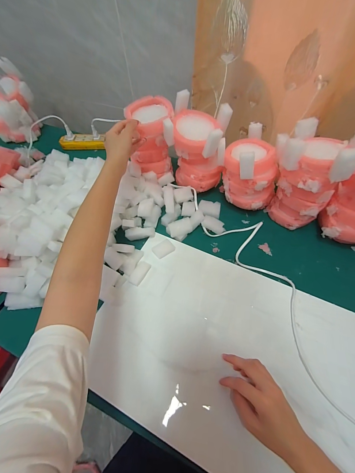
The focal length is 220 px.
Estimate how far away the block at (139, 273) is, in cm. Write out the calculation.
Opposite edges: (146, 262), (132, 284)
Physical size ≈ 5.2 cm
Size in the image = √((146 - 132)² + (284 - 262)²) = 26 px
Distance = focal length × physical size / size in the image = 220 × 5.2 / 26 = 44.0 cm
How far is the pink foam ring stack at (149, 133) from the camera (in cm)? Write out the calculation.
Opposite edges: (145, 96), (158, 178)
Physical size ≈ 20.0 cm
Size in the image = √((158 - 145)² + (178 - 96)²) = 83 px
Distance = focal length × physical size / size in the image = 220 × 20.0 / 83 = 53.0 cm
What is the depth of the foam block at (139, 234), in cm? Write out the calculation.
Opposite edges: (124, 235), (155, 230)
Physical size ≈ 6.7 cm
Size in the image = √((155 - 124)² + (235 - 230)²) = 31 px
Distance = focal length × physical size / size in the image = 220 × 6.7 / 31 = 47.5 cm
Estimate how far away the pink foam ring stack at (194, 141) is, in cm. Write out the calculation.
Opposite edges: (221, 104), (207, 190)
Physical size ≈ 19.8 cm
Size in the image = √((221 - 207)² + (190 - 104)²) = 87 px
Distance = focal length × physical size / size in the image = 220 × 19.8 / 87 = 50.1 cm
